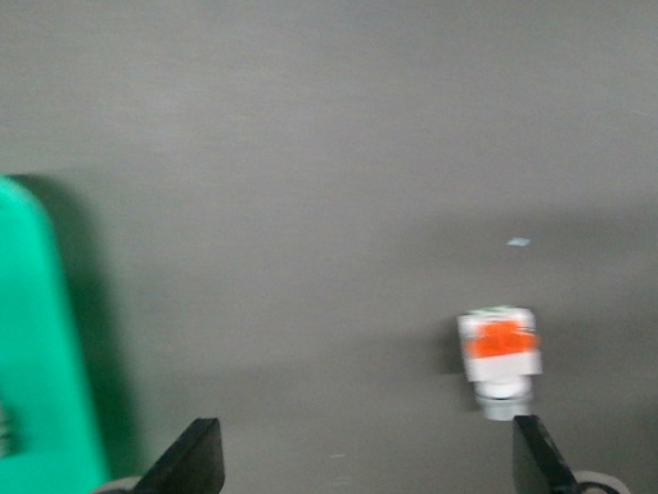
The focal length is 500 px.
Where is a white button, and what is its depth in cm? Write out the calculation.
Position in the image: (500, 358)
Endpoints: (495, 306), (509, 420)
Size in pixels = √((509 - 495)² + (420 - 306)²) = 115 px
True size ≈ 6.9 cm
Distance = focal length · true size / size in pixels = 500 · 6.9 / 115 = 30.0 cm
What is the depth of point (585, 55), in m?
0.277
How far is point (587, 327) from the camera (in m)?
0.313
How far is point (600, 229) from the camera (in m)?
0.299
